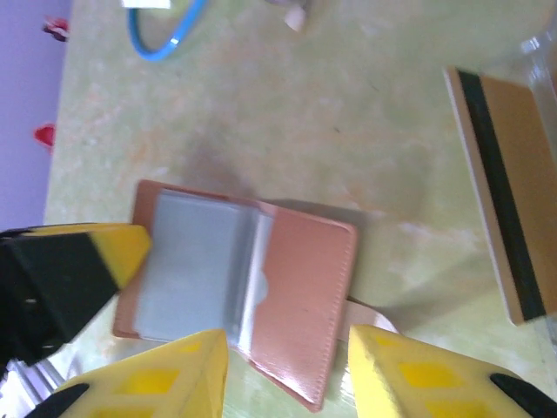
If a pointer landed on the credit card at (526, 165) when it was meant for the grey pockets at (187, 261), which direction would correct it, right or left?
left
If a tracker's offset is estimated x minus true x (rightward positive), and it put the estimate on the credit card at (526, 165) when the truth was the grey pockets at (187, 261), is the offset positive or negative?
positive
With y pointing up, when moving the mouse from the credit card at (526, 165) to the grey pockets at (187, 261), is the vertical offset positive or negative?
negative
